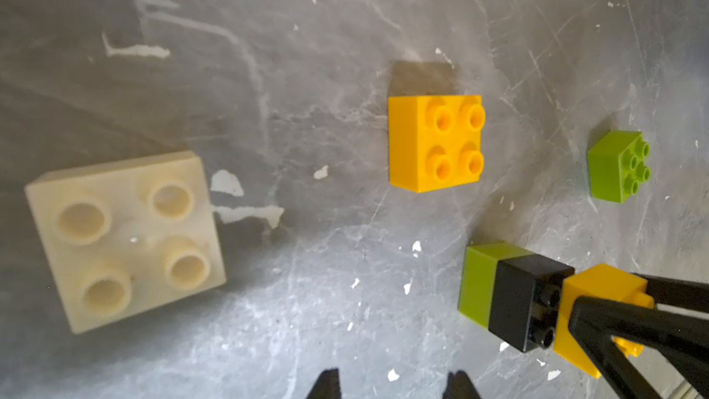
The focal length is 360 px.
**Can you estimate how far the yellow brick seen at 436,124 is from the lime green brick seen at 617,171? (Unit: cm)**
~15.0 centimeters

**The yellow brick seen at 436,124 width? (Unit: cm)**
~3.5 centimeters

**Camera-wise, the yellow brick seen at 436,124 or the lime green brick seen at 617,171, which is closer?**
the yellow brick

